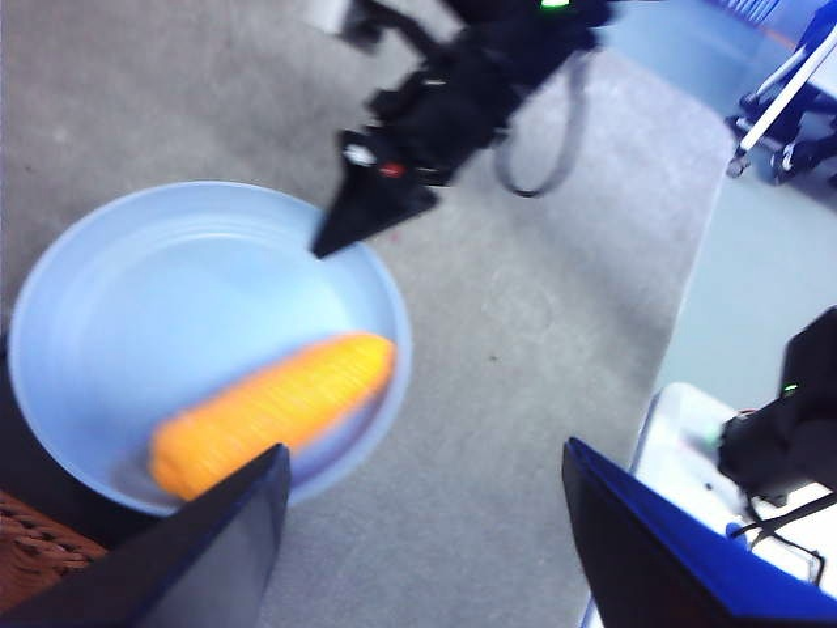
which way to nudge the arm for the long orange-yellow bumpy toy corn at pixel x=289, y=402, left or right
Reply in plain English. Aligning the TCP with the long orange-yellow bumpy toy corn at pixel x=289, y=402 requires a shift to the left.
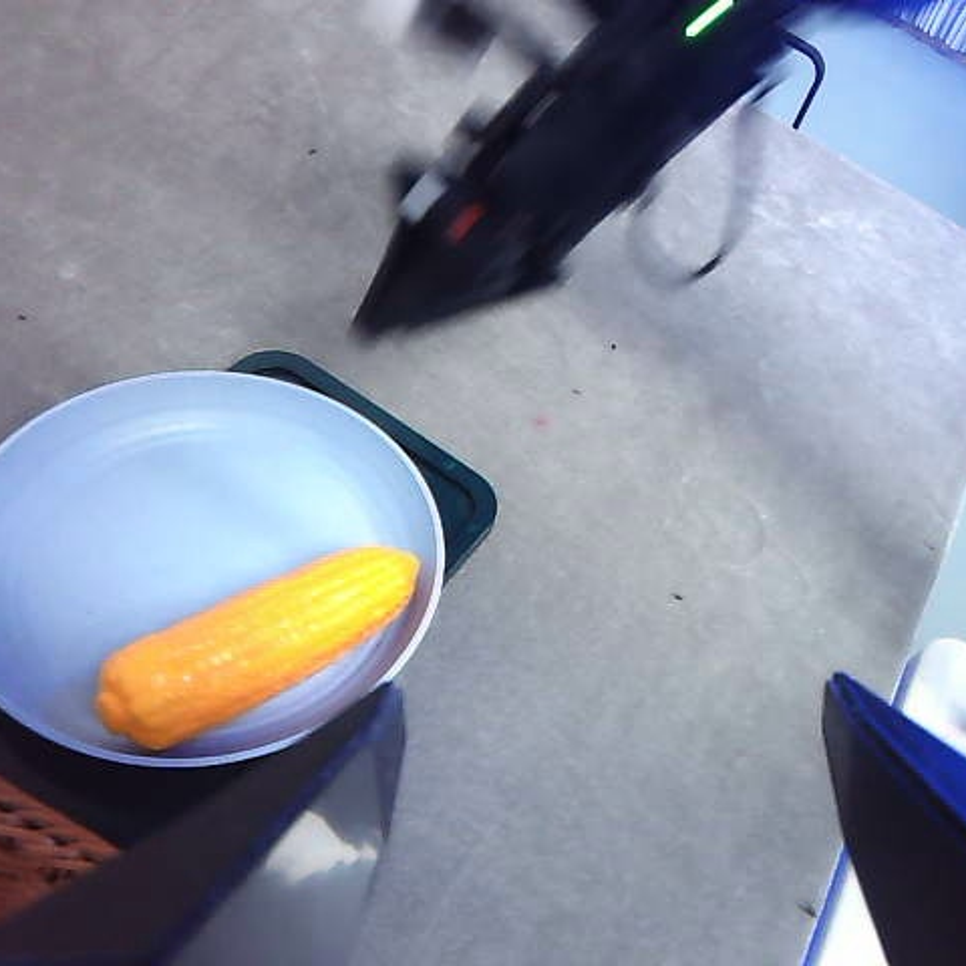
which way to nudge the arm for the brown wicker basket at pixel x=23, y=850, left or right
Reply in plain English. Aligning the TCP with the brown wicker basket at pixel x=23, y=850 requires a shift to the left.
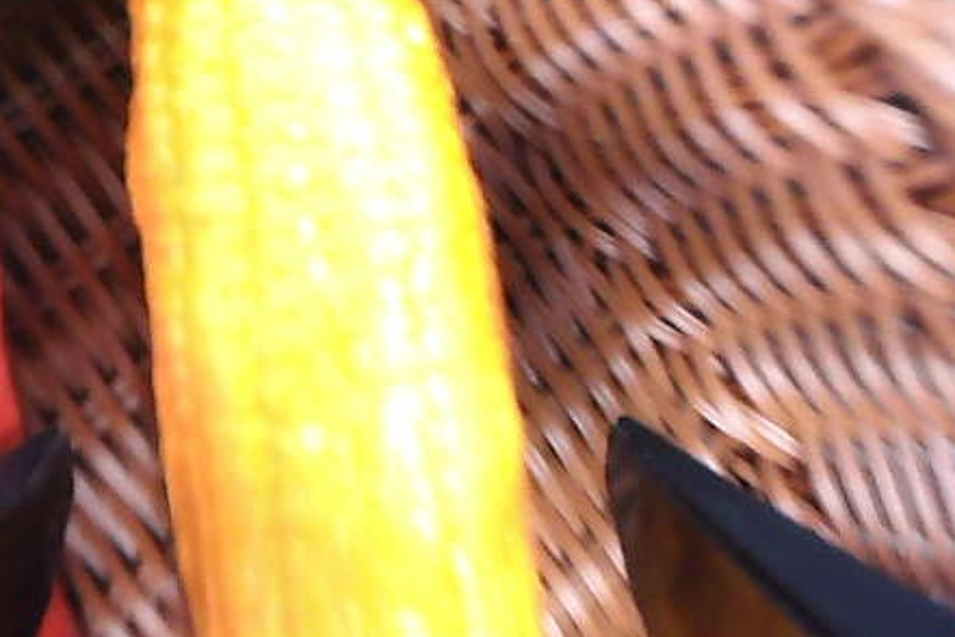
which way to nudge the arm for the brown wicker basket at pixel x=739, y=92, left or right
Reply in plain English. Aligning the TCP with the brown wicker basket at pixel x=739, y=92 requires a shift to the right.
